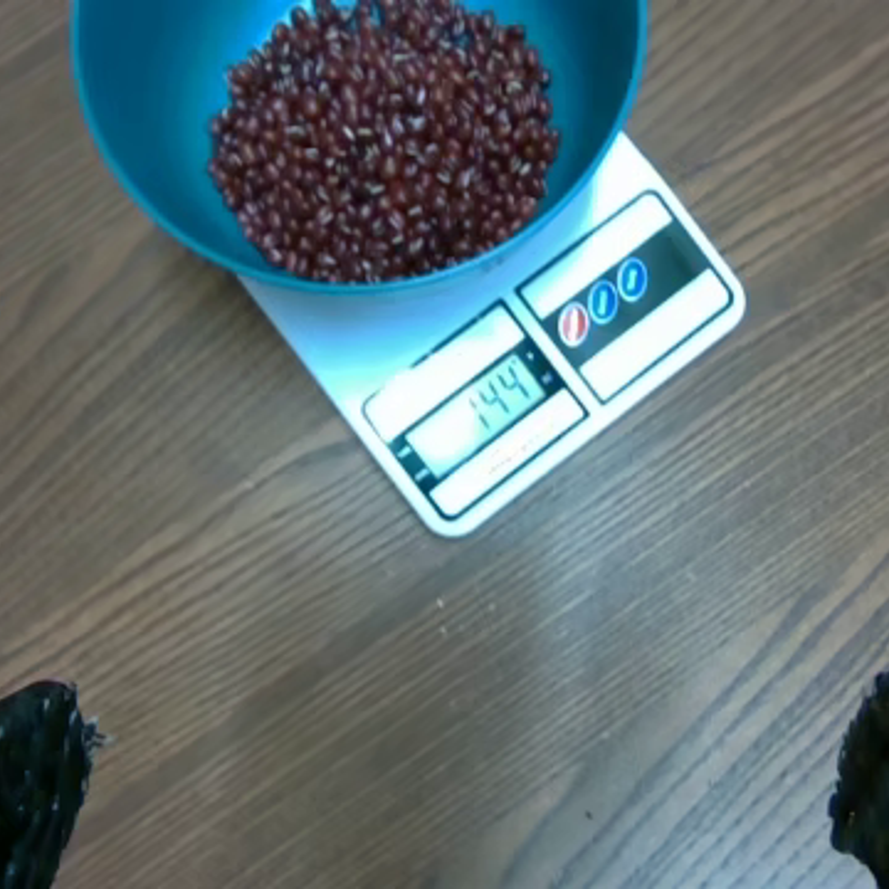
Is the gap between the fingertips and the round bright blue bowl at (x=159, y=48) smaller than 100 mm?
no
how far in front of the tool tip is the white scale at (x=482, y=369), along the approach
214 mm
Within 20 mm, is the end effector aimed at the white scale?
no
